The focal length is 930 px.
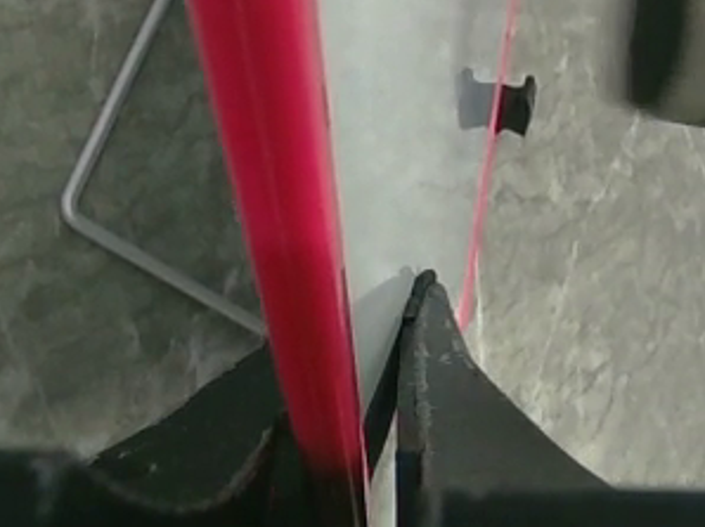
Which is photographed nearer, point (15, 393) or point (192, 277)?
point (15, 393)

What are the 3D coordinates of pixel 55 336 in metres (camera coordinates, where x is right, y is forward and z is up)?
(-0.082, 0.266, -0.020)

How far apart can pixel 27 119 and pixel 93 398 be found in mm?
82

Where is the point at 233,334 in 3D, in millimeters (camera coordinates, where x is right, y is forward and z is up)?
(-38, 307, -23)

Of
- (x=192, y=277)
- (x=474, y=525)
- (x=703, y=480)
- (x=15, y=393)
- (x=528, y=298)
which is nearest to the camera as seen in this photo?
(x=474, y=525)

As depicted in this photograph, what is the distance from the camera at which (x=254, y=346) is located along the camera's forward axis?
0.312 m

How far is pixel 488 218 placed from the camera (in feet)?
1.371

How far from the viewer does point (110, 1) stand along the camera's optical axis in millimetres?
294

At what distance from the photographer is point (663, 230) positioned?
53.9 centimetres

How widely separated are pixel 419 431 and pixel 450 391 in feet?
0.034

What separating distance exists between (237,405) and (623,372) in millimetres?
413

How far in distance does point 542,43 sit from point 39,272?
1.014 ft

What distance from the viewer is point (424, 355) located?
0.108m

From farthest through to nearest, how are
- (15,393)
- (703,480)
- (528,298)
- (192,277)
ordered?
(703,480) → (528,298) → (192,277) → (15,393)

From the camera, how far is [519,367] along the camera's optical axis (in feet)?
1.360

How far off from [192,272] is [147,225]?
0.021 m

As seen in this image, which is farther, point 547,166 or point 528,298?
point 547,166

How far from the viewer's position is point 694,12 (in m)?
0.120

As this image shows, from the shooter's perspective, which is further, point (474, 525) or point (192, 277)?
point (192, 277)

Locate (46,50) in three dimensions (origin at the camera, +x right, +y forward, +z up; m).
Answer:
(-0.091, 0.276, 0.063)

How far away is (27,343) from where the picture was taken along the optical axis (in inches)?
10.22

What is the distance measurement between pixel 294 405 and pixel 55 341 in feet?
0.626

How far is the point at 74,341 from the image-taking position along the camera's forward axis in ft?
0.885
